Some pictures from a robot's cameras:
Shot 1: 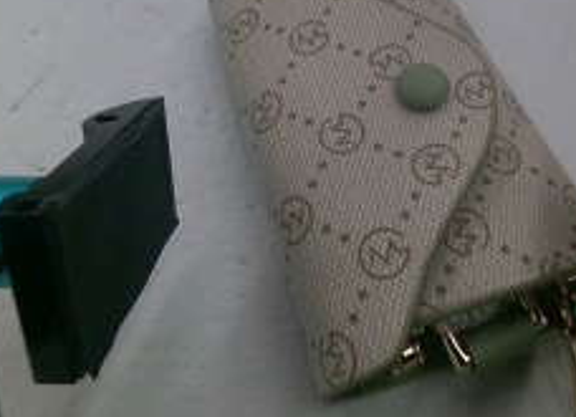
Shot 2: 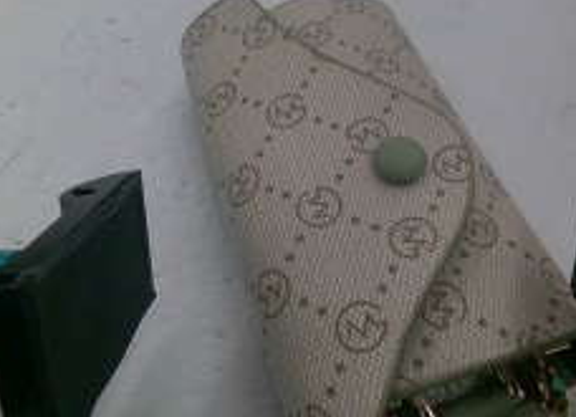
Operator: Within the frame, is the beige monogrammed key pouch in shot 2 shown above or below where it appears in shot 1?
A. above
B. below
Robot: B
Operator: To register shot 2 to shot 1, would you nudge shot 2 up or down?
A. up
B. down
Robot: A
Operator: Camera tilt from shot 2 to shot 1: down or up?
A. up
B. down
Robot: B
